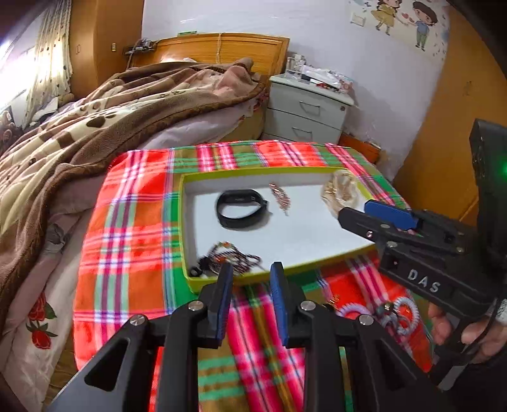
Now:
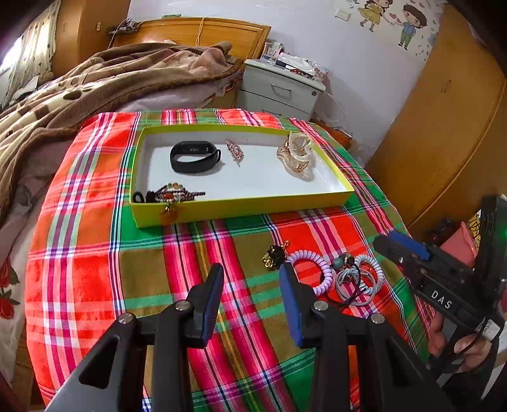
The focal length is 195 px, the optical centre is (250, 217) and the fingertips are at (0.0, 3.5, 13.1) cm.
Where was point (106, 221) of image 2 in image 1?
[158, 286]
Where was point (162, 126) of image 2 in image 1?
[201, 170]
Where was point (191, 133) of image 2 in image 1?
[233, 178]
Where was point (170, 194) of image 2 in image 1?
[223, 258]
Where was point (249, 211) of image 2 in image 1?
[302, 270]
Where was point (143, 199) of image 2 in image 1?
[199, 271]
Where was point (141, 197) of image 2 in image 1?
[198, 271]
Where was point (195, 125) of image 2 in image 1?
[236, 168]
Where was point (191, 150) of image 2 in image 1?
[236, 199]
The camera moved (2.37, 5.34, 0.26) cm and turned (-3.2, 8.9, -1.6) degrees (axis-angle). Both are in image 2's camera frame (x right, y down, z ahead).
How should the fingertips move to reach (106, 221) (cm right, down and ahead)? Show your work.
Same point in image 1: (158, 286)
Lens distortion: too large to triangulate
Depth by eye: about 15.8 cm
Right of the camera: about -14.6 cm
Down from the camera: about 0.3 cm
From the fingertips = (right, down, depth) - fingertips = (-14.6, 0.3, 15.8) - (0.0, 3.5, 13.1) = (-14.6, -3.2, 2.7) cm
Would closing now pinch that exact spot? no
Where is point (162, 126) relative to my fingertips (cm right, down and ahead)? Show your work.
Same point in image 1: (201, 170)
Lens distortion: too large to triangulate
Depth by eye: about 23.4 cm
Right of the camera: about -12.5 cm
Down from the camera: about -12.9 cm
From the fingertips = (right, down, depth) - fingertips = (-12.5, -12.9, 23.4) - (0.0, 3.5, 13.1) = (-12.5, -16.4, 10.3) cm
Would closing now pinch that exact spot? no
